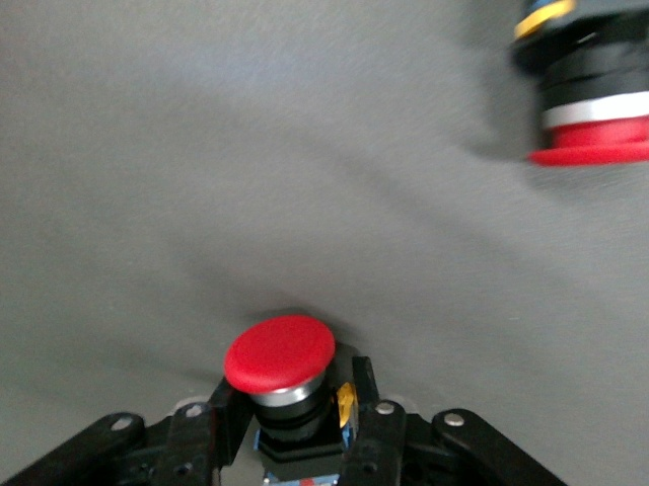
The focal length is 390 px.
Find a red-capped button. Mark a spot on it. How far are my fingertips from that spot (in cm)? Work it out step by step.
Where the fingertips would meet: at (303, 395), depth ≈ 16.4 cm
Red-capped button: at (282, 351), depth ≈ 13.2 cm
Ahead = object depth - fingertip depth = 13.2 - 16.4 = -3.2 cm
Right of the fingertips ≈ -0.5 cm
Down from the fingertips ≈ -2.7 cm
Straight-line distance = √(ahead² + right² + down²) = √((-3.2)² + (-0.5)² + (-2.7)²) = 4.2 cm
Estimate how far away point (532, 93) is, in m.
0.13
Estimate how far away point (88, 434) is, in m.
0.11
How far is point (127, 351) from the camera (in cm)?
16.3
